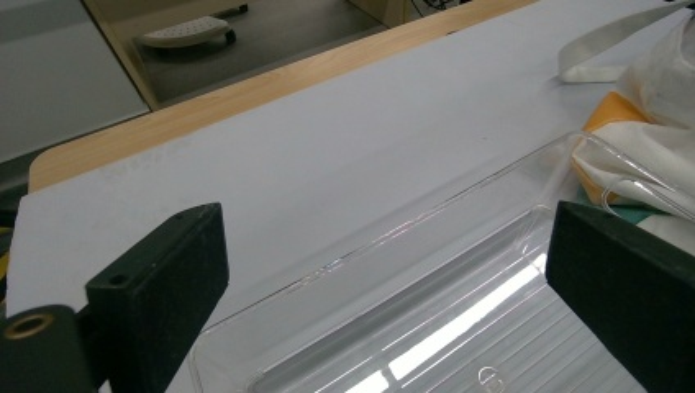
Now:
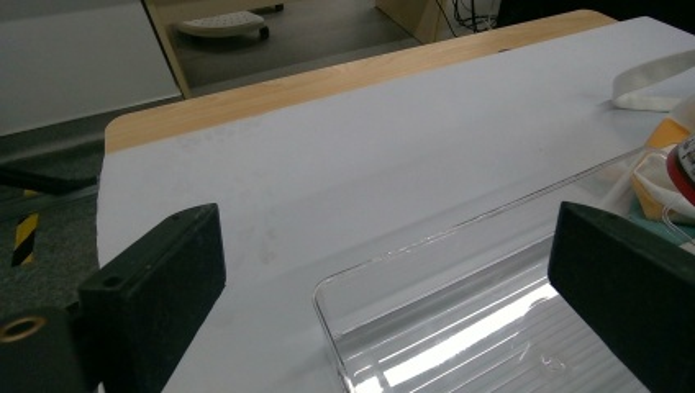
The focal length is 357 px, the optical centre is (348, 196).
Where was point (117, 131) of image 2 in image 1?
[42, 168]
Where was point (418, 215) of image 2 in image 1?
[351, 227]
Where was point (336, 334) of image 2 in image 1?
[258, 373]
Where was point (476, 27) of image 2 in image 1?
[444, 6]
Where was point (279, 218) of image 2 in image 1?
hidden
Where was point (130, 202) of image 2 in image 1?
[46, 247]
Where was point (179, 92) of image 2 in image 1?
[147, 108]
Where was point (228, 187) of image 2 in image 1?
[152, 218]
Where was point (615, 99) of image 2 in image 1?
[562, 74]
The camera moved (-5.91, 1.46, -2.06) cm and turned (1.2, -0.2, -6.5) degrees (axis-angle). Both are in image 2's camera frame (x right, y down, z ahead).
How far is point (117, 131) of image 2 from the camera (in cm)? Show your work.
Same point in image 1: (42, 168)
Lens distortion: small
Without the rotation = (42, 168) rotated by (-1.2, 0.2, 6.5) degrees = (50, 141)
Shift in x = 50 − 117 = -67 px
Pixels from centre = 50 − 348 = -298 px
Depth = (focal length × move right − pixels from centre × move ahead) ÷ shift = (357 × (-5.91) − (-298) × (-2.06)) ÷ (-67) = (-2109.87 − 613.88) ÷ (-67) = -2723.75 ÷ (-67) = 40.7 cm
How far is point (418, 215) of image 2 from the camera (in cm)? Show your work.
Same point in image 1: (351, 227)
Lens distortion: small
Without the rotation = (351, 227) rotated by (-1.2, 0.2, 6.5) degrees = (348, 235)
Shift in x = 348 − 418 = -70 px
Pixels from centre = 348 − 348 = 0 px
Depth = (focal length × move right − pixels from centre × move ahead) ÷ shift = (357 × (-5.91) − 0 × (-2.06)) ÷ (-70) = (-2109.87 − 0) ÷ (-70) = -2109.87 ÷ (-70) = 30.1 cm
